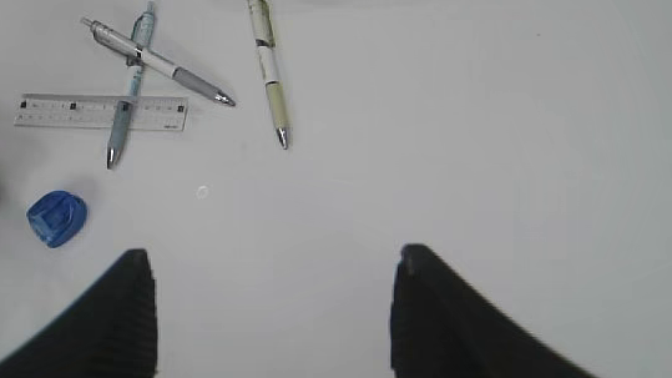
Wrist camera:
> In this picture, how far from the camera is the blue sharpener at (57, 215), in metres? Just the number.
0.479
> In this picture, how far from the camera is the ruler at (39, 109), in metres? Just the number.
0.529
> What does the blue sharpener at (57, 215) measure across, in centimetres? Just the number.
4.2
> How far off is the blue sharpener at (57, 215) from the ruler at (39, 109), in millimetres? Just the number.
104
